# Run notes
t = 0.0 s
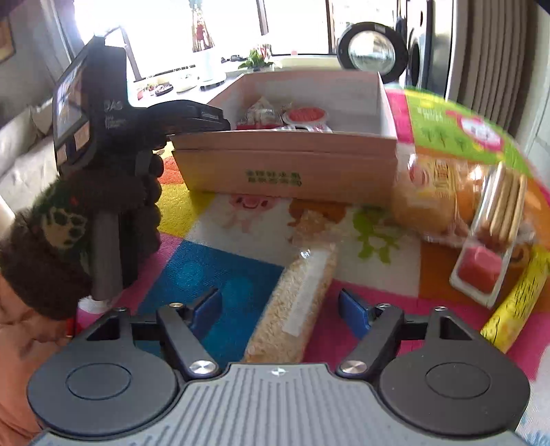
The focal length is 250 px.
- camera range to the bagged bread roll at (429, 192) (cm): 17
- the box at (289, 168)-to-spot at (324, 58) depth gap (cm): 188
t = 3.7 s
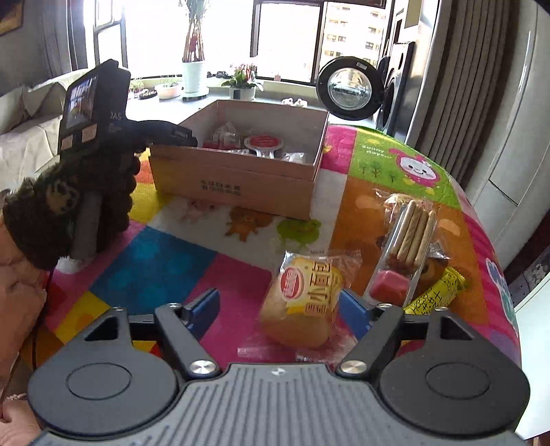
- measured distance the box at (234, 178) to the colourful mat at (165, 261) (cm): 11
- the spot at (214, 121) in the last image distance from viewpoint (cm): 40
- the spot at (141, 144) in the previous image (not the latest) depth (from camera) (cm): 16
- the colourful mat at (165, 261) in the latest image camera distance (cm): 22
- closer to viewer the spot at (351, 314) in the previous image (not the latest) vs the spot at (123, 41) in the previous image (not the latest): spot at (351, 314) in the previous image (not the latest)
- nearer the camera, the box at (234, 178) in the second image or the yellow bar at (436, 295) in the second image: yellow bar
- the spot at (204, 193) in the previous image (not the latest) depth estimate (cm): 24
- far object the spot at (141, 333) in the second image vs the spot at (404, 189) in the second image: spot at (404, 189) in the second image
